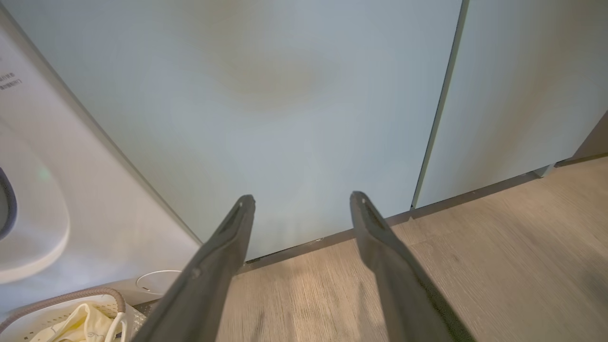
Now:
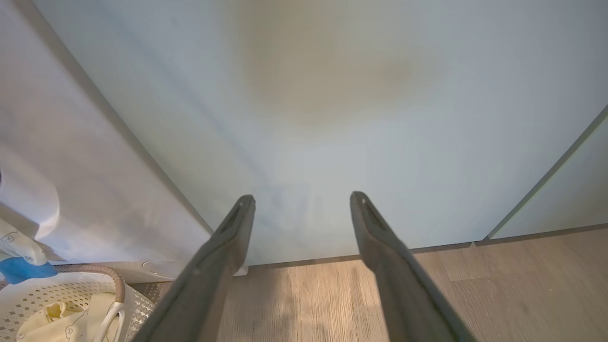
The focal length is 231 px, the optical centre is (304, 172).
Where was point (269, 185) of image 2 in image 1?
[233, 186]
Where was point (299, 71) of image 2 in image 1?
[237, 108]
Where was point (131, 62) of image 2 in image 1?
[134, 115]
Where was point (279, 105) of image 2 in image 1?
[229, 129]
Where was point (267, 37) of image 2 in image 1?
[215, 92]
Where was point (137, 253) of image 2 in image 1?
[132, 268]
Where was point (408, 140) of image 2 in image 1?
[318, 140]
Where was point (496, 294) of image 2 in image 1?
[432, 252]
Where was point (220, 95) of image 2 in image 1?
[191, 128]
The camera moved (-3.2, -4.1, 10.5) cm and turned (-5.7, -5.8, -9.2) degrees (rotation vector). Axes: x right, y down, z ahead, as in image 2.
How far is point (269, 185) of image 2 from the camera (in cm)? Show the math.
Same point in image 1: (233, 186)
Lens distortion: small
With the camera's turn undone = (233, 186) rotated by (5.7, 5.8, 9.2) degrees = (258, 154)
Shift in y = 154 - 185 = -31 px
Pixels from centre = 154 - 172 = -18 px
Depth = (focal length * move down - pixels from centre * move ahead) / shift = (231 * (-4.1) - (-18) * 10.5) / (-31) = (-947.1 - (-189)) / (-31) = -758.1 / (-31) = 24.5 cm
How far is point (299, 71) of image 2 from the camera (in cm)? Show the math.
Same point in image 1: (237, 108)
Lens distortion: small
With the camera's turn undone = (237, 108) rotated by (5.7, 5.8, 9.2) degrees = (273, 76)
Shift in x = 273 - 299 = -26 px
Pixels from centre = 273 - 304 = -31 px
Depth = (focal length * move right - pixels from centre * move ahead) / shift = (231 * (-3.2) - (-31) * 10.5) / (-26) = (-739.2 - (-325.5)) / (-26) = -413.7 / (-26) = 15.9 cm
